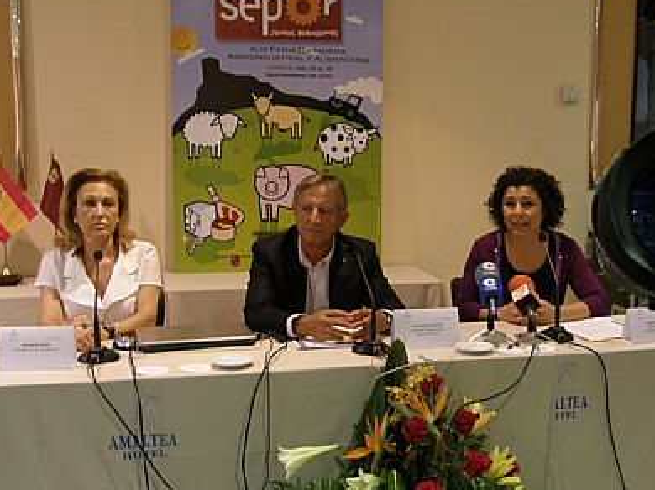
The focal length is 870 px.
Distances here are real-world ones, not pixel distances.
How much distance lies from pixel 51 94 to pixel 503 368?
2.29 metres

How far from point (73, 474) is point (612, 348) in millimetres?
1434

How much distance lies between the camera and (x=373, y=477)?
1904 mm

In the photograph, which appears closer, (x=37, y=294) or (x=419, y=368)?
(x=419, y=368)

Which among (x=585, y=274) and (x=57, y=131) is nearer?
(x=585, y=274)

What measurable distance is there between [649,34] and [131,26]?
234 cm

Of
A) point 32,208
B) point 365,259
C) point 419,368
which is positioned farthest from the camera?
point 32,208

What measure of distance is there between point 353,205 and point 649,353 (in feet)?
5.75

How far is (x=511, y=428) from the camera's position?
2.27 metres

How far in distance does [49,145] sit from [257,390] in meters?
1.94

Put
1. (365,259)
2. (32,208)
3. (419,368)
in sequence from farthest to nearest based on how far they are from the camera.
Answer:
(32,208) → (365,259) → (419,368)

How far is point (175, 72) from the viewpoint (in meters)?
3.67

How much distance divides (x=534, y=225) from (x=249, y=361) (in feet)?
4.25

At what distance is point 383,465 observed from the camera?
201cm

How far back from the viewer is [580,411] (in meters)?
2.31

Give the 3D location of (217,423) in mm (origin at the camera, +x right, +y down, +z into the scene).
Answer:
(-267, 437, 2141)

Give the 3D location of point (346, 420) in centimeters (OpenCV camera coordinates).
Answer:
(5, 45, 221)

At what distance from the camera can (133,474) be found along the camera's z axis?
2111 millimetres

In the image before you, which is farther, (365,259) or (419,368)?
(365,259)

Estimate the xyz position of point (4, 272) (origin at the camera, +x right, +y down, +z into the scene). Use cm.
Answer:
(-130, 11, 363)

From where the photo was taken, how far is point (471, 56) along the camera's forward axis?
396 centimetres

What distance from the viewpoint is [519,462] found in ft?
7.48

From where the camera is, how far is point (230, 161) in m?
3.73
